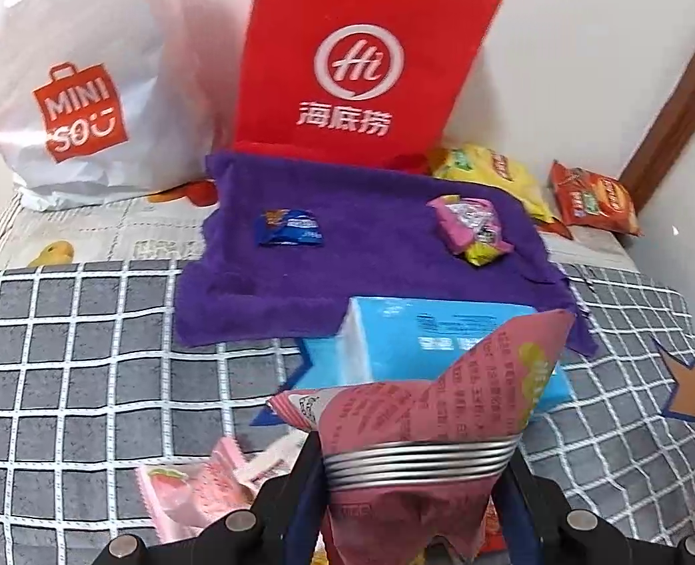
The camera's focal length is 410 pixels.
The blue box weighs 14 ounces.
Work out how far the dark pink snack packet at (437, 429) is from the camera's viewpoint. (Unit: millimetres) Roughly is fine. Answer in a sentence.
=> The dark pink snack packet at (437, 429) sits about 83 mm away.
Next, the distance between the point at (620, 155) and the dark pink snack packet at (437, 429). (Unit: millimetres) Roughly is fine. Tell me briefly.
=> ~781 mm
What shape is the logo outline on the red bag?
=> A circle
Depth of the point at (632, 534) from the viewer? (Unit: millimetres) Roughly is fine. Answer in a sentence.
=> The depth is 230 mm.
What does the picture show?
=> A gripper holds a pink snack packet above a checkered cloth, with a purple towel, other snack packets, a blue box and shopping bags around it.
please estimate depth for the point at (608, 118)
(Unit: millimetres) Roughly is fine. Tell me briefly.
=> Depth: 566 mm.
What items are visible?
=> Snack packets, purple towel, blue box, red bag, white bag, checkered cloth
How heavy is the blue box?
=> The blue box weighs 14 ounces.
